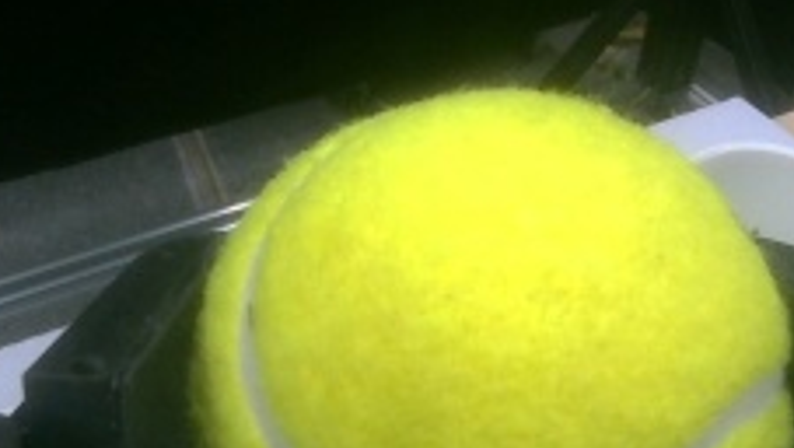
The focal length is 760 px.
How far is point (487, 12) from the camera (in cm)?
128.4
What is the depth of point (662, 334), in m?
0.07
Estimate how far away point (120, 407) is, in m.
0.07
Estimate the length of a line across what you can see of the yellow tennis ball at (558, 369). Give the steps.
Actual size: about 6.1 cm
Edges: (197, 369), (785, 369)
Size in the image = 785 - 197 = 588 px
